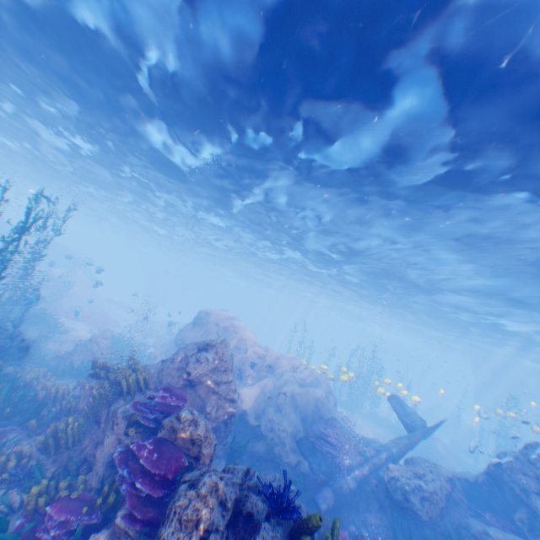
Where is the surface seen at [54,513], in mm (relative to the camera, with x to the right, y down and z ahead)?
(-3796, 4286, 4754)

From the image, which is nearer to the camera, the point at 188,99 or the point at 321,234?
the point at 188,99

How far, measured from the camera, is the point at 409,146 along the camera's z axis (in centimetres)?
887

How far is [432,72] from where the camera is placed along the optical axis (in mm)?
6555

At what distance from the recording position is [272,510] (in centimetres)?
391

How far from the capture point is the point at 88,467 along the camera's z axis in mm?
6434

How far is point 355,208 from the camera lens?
1377 centimetres

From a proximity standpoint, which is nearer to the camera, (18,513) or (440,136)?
(18,513)

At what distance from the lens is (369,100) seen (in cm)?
782

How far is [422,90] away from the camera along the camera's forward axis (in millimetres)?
7035

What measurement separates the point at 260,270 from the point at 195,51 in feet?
104

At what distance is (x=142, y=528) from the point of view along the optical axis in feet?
14.8

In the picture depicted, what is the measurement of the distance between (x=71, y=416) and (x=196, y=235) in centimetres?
2629

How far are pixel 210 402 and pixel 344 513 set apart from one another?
751cm

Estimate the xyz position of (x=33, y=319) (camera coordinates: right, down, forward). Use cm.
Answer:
(-1468, 306, 1675)

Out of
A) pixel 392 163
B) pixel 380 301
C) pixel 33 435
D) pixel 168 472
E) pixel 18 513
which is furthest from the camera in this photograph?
pixel 380 301

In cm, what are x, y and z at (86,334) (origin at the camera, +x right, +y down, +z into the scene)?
(-1405, 494, 2067)

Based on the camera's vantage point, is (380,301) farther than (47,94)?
Yes

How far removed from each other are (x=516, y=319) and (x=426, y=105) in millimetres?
21832

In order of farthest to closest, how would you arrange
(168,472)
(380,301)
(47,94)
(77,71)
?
(380,301) → (47,94) → (77,71) → (168,472)

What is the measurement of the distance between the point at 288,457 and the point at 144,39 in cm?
1664

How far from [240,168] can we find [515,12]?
10811 millimetres

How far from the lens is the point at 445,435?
37.2 metres
